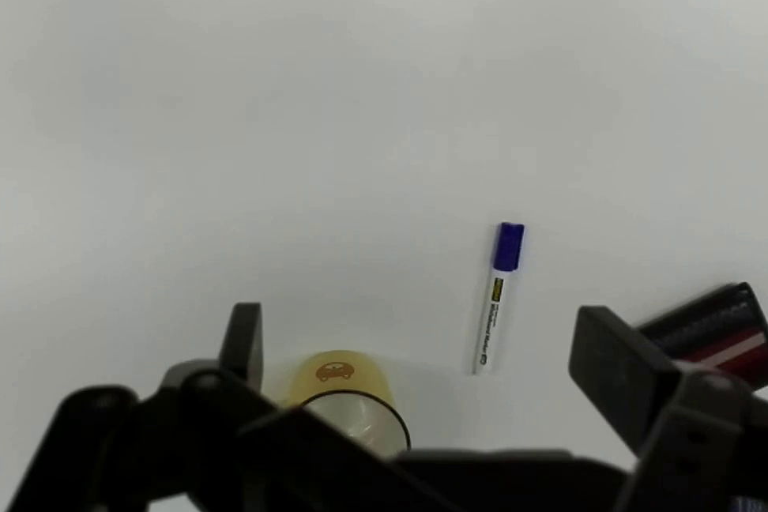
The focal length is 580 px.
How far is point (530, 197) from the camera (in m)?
0.46
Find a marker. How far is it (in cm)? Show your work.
Location: (510, 231)
Endpoints: (483, 371), (513, 224)
Size in pixels = √((513 − 483)² + (371 − 224)²) = 150 px
True size ≈ 12.6 cm
Distance from the camera = focal length × true size / size in pixels = 580 × 12.6 / 150 = 48.7 cm
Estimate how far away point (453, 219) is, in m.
0.47
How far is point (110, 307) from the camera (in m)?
0.48
